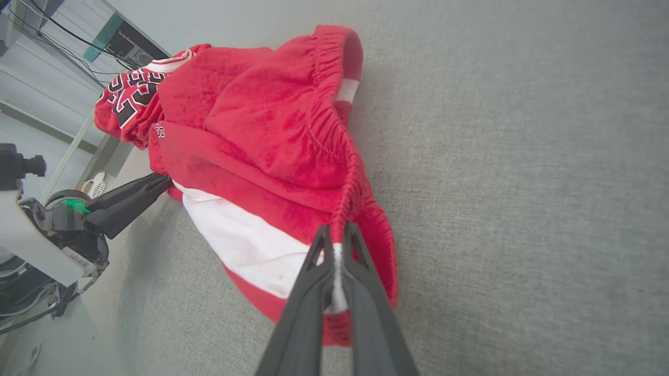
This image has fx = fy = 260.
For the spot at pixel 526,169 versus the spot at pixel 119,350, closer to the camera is the spot at pixel 526,169.
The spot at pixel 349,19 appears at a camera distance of 26cm.
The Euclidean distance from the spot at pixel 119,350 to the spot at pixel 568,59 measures 40cm.
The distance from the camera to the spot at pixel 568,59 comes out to 13cm.
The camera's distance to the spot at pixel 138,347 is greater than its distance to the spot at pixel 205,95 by 3cm.
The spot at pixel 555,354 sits 8cm from the camera.
